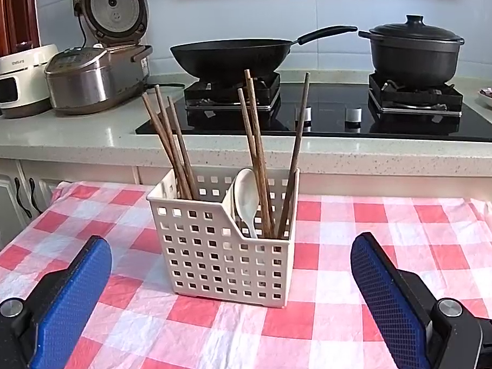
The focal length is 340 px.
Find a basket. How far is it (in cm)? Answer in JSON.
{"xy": [212, 259], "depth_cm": 35.2}
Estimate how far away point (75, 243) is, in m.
0.50
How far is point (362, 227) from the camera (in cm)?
49.2
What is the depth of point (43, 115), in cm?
98.6
